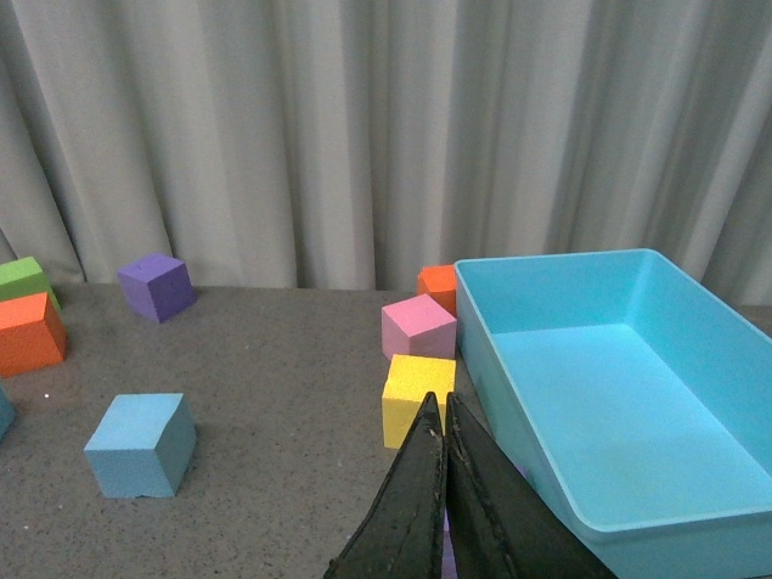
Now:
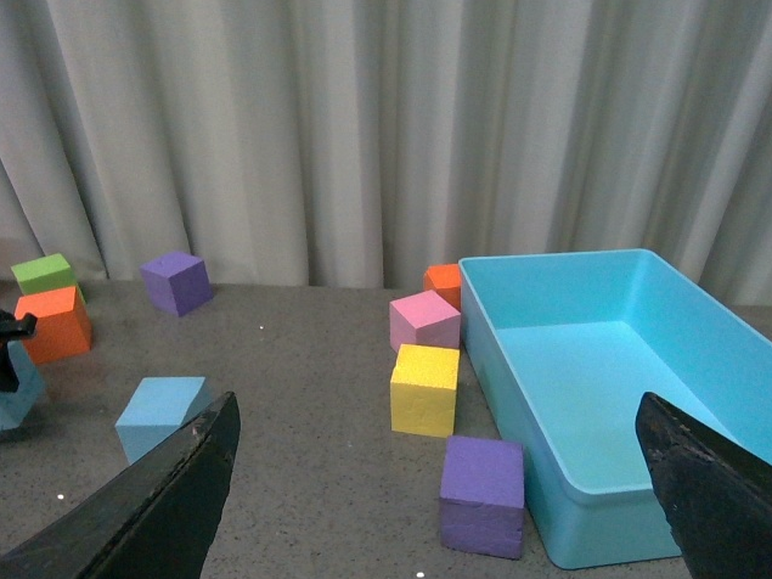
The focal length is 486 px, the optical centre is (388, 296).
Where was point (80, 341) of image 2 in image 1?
[53, 351]
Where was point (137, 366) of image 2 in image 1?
[114, 378]
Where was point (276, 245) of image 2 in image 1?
[262, 246]
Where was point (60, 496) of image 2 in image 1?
[25, 527]
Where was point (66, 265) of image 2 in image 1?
[38, 269]
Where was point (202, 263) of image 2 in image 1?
[183, 266]
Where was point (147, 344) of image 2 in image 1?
[125, 354]
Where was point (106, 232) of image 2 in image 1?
[82, 234]
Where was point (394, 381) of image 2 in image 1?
[386, 396]
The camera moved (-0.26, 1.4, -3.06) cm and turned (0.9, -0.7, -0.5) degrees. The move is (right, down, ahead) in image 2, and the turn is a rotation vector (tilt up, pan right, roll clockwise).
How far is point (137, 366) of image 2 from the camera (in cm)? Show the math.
Same point in image 1: (114, 378)
Lens distortion: small
With the camera's turn undone = (114, 378) rotated by (-0.9, 0.7, 0.5) degrees = (120, 383)
Disparity in x = 120 - 137 = -17 px
Pixels from centre = 120 - 388 = -268 px
Depth = (focal length · move right - pixels from centre · move ahead) / disparity = (486 · (-0.26) - (-268) · (-3.06)) / (-17) = (-126.36 - 820.08) / (-17) = -946.44 / (-17) = 55.7 cm
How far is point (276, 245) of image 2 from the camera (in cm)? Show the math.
Same point in image 1: (262, 246)
Lens distortion: small
With the camera's turn undone = (262, 246) rotated by (-0.9, 0.7, 0.5) degrees = (269, 253)
Disparity in y = 253 - 245 = 8 px, too small to triangulate
Depth ≈ 67.7 cm
